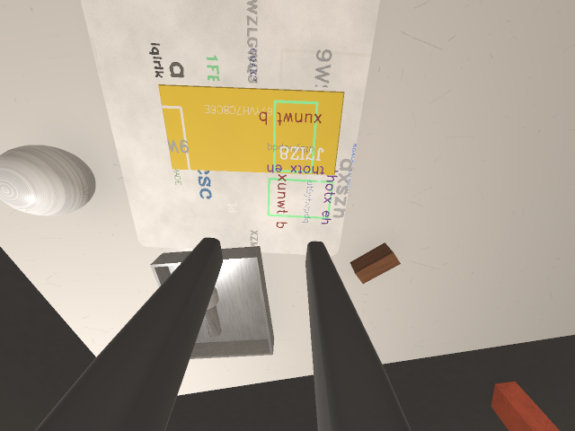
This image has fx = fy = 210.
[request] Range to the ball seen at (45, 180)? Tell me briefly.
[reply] Its depth is about 6.6 inches.
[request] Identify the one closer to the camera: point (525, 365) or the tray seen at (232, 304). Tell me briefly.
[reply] The tray seen at (232, 304) is nearer the lens.
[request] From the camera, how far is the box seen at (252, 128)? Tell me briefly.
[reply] That's 5.8 inches.
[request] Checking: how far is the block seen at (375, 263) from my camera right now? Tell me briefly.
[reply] Maybe 9.1 inches.
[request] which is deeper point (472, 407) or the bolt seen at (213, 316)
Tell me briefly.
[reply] Point (472, 407).
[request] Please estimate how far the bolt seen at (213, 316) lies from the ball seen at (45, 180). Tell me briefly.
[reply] 8.2 inches or so.
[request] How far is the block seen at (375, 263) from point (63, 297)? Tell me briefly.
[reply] roughly 16.0 inches
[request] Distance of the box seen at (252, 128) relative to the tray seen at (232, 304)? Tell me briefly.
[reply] Around 8.9 inches, point to point.
